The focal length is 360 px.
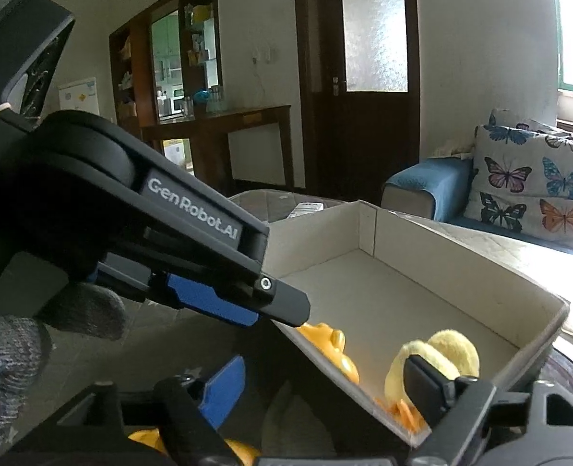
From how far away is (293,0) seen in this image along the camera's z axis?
2.144 m

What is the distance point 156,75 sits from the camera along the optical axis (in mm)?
4089

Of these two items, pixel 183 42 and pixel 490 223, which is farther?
pixel 183 42

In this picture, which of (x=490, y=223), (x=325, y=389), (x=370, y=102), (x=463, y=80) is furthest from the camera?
(x=370, y=102)

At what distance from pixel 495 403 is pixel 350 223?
36.5 cm

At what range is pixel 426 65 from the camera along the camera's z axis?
1737 millimetres

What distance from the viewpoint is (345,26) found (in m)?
2.273

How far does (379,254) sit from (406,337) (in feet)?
0.457

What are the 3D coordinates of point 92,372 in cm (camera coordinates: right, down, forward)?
(-19.3, 12.8, 29.3)

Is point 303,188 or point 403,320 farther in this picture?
point 303,188

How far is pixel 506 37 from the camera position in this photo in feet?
4.564

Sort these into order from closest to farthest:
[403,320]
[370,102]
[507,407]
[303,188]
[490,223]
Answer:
[507,407] → [403,320] → [490,223] → [370,102] → [303,188]

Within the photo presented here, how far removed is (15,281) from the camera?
96mm

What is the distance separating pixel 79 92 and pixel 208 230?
4.464m

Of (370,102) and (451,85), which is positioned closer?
(451,85)

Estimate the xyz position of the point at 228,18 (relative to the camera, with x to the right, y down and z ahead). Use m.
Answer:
(-0.518, -1.787, 2.559)

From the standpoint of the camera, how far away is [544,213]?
3.843 feet

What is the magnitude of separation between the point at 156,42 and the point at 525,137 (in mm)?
4190

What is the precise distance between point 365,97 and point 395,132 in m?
0.338

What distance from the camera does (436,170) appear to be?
1325mm

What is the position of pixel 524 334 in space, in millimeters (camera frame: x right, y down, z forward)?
(206, 84, 252)

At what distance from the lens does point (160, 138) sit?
241.0 cm

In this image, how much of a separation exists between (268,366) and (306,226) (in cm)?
17.3
